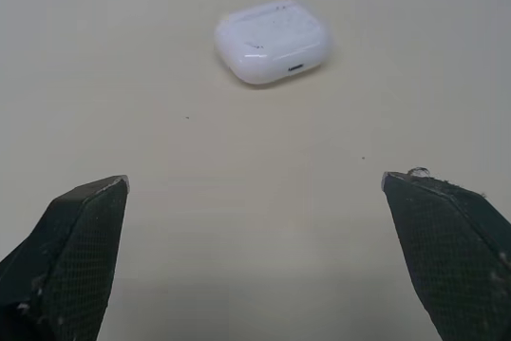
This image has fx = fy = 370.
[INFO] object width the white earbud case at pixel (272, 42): 51 millimetres
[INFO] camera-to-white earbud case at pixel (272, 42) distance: 177 millimetres
